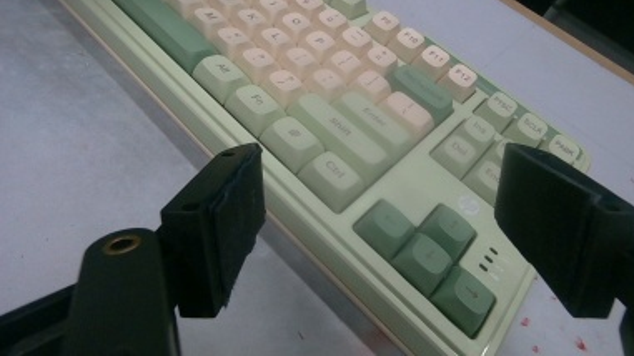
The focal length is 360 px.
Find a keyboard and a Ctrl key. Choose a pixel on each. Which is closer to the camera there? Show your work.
Keyboard: at (285, 69), depth ≈ 18.1 cm
Ctrl key: at (330, 177), depth ≈ 14.2 cm
Comparison: 14.2 < 18.1
Closer: Ctrl key
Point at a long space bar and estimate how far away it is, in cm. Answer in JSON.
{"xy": [162, 24], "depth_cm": 17.0}
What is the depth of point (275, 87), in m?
0.164
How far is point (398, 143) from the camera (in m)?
0.163
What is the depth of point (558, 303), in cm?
17.2
